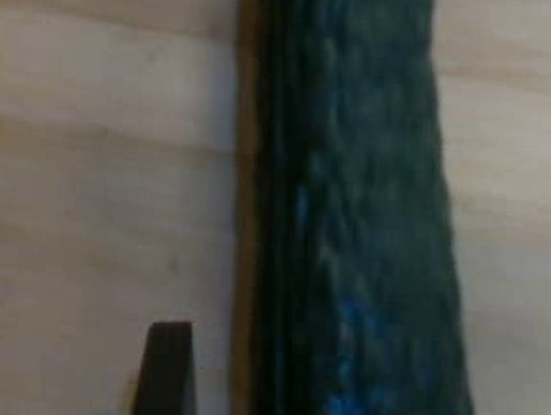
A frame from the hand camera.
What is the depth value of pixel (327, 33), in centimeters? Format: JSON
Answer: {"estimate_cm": 20.5}
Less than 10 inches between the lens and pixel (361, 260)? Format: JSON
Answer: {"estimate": true}
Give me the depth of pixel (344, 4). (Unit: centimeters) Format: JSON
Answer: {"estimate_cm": 20.7}
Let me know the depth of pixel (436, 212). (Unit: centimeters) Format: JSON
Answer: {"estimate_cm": 20.4}
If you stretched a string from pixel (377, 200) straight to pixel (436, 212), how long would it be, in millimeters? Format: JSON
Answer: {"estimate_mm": 13}
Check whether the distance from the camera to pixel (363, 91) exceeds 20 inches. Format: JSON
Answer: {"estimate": false}
